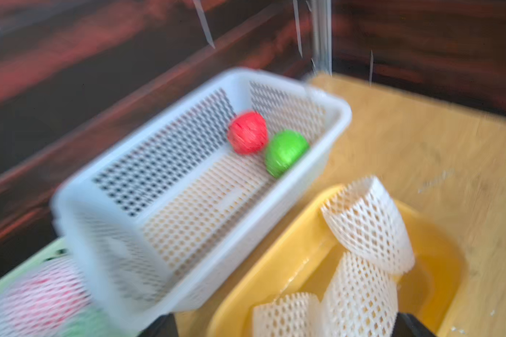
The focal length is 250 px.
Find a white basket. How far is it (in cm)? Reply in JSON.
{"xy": [170, 207], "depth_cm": 40.2}
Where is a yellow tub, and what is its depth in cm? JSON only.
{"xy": [297, 266], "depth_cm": 30.4}
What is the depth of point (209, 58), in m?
0.409
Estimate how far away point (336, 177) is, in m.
0.387
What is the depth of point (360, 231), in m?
0.249
